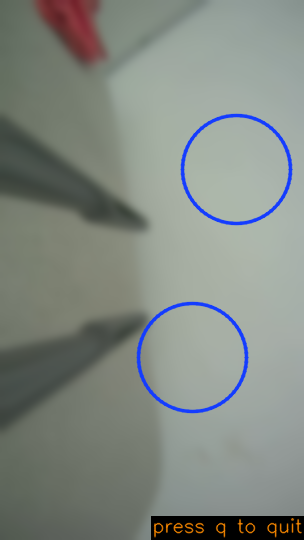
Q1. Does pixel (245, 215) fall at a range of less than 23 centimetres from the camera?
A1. nope

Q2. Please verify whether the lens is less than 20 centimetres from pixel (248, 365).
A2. nope

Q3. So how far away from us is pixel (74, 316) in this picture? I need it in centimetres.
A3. It's 27.2 centimetres away.

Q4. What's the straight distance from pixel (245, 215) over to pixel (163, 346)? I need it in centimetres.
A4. Around 43.1 centimetres.

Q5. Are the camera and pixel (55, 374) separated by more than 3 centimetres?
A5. yep

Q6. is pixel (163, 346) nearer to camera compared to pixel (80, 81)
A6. nope

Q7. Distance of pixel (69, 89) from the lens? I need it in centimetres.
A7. Estimated at 38.0 centimetres.

